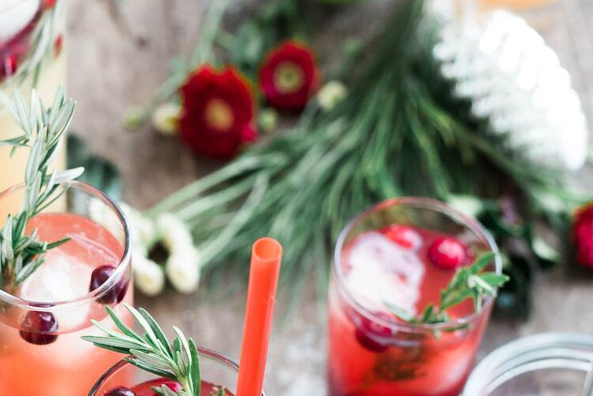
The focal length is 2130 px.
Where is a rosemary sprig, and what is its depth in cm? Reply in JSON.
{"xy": [37, 184], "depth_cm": 81.2}
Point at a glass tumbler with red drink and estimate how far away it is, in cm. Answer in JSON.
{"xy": [402, 331], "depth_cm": 86.1}
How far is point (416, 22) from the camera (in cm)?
105.2
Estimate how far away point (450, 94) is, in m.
1.038
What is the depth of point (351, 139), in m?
1.022
